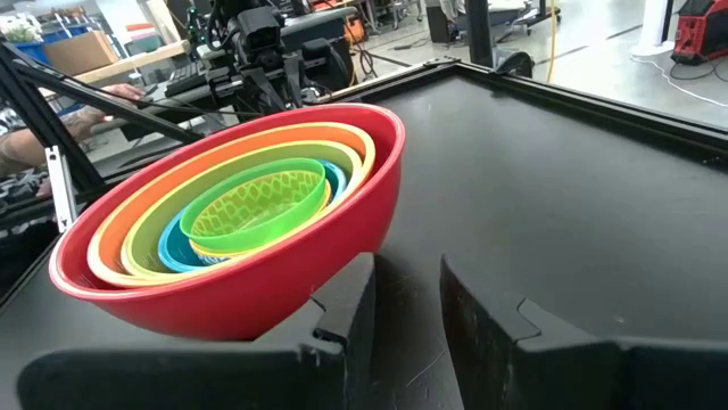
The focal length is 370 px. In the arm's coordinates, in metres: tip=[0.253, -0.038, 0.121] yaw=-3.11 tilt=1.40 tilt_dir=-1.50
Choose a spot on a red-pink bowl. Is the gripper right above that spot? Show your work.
Red-pink bowl: pixel (229, 286)
Going straight down, the gripper lands: below the picture
Gap right in the picture ≈ -0.094 m
Gap up in the picture ≈ 0.058 m
Picture right, in the arm's axes = (cos(yaw), sin(yaw)) = (cos(-3.11), sin(-3.11)) = (-1.000, -0.032)
Picture up, in the arm's axes = (-sin(yaw), cos(yaw)) = (0.032, -1.000)
Move = gap right × picture right + gap up × picture up = -0.094 × (-1.000, -0.032) + 0.058 × (0.032, -1.000) = (0.096, -0.055) m
Target = tip + move = (0.253, -0.038) + (0.096, -0.055) = (0.349, -0.093) m
Distance to move = √(0.096² + (-0.055)²) = 0.111 m
Lined up (within 0.02 m)? 0.111 ≥ 0.02, so no
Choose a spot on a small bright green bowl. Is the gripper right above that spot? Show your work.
Small bright green bowl: pixel (253, 205)
Going straight down, the gripper lands: below the picture
Gap right in the picture ≈ -0.142 m
Gap up in the picture ≈ 0.222 m
Picture right, in the arm's axes = (cos(yaw), sin(yaw)) = (cos(-3.11), sin(-3.11)) = (-1.000, -0.032)
Picture up, in the arm's axes = (-sin(yaw), cos(yaw)) = (0.032, -1.000)
Move = gap right × picture right + gap up × picture up = -0.142 × (-1.000, -0.032) + 0.222 × (0.032, -1.000) = (0.149, -0.217) m
Target = tip + move = (0.253, -0.038) + (0.149, -0.217) = (0.402, -0.255) m
Distance to move = √(0.149² + (-0.217)²) = 0.263 m
Lined up (within 0.02 m)? 0.263 ≥ 0.02, so no
